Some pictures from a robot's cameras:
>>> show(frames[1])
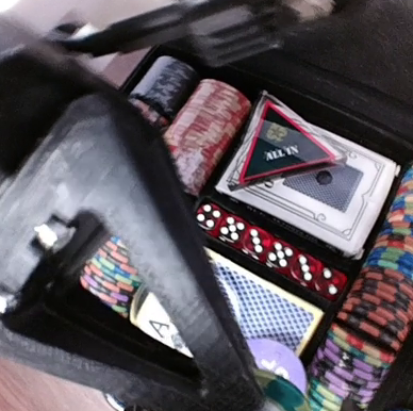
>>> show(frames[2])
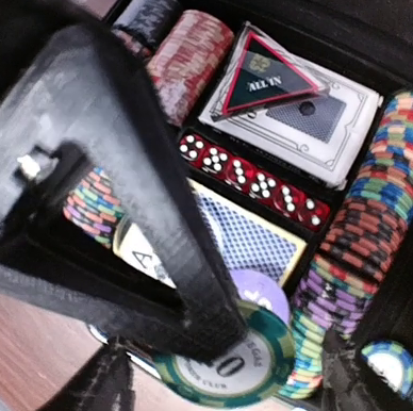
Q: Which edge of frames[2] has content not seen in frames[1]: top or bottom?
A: bottom
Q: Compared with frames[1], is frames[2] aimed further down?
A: yes
